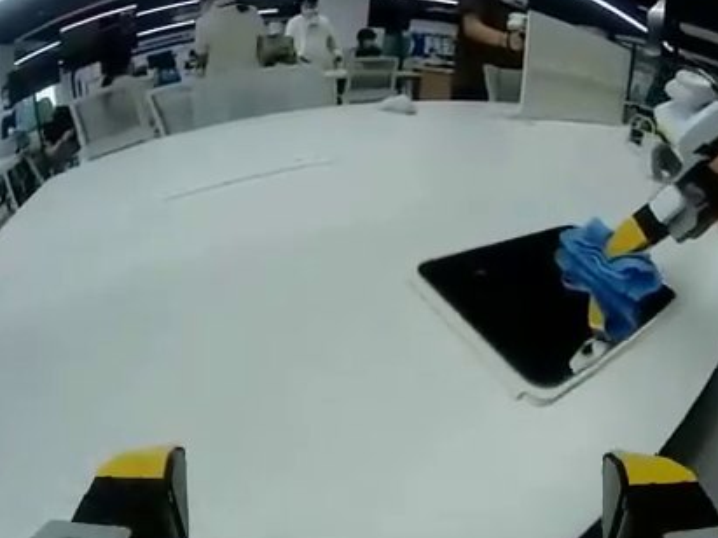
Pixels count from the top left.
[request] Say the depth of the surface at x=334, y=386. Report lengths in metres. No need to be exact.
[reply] It's roughly 0.24 metres from the lens.
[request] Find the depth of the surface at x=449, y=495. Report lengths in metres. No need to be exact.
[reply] Maybe 0.16 metres.
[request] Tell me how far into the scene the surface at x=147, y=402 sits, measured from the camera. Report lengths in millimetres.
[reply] Approximately 234 millimetres.
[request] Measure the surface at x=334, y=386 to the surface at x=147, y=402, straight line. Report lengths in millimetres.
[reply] I get 147 millimetres.
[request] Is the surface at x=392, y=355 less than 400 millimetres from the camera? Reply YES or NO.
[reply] YES
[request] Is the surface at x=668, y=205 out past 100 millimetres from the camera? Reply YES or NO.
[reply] YES
